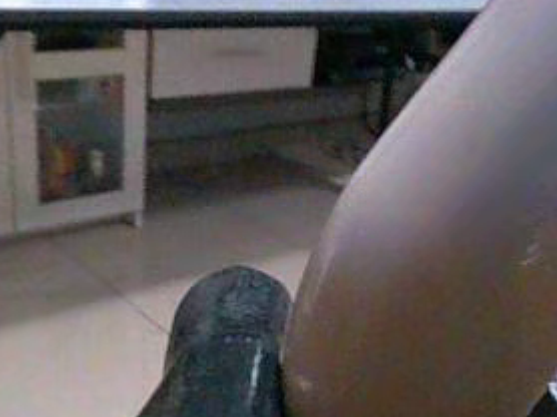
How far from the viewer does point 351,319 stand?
6.4cm

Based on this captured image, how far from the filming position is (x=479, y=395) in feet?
0.20

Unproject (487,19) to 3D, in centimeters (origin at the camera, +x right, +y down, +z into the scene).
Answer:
(1.7, -1.5, 6.4)

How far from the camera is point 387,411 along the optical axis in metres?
0.06

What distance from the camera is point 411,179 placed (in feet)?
0.20

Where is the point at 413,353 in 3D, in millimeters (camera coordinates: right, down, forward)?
(10, 11, 60)

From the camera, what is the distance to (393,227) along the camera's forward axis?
6.2cm

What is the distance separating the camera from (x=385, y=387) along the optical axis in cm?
6.2

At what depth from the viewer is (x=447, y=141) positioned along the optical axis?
0.06 m

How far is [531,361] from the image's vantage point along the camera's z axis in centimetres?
6.0

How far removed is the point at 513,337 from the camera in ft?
0.19
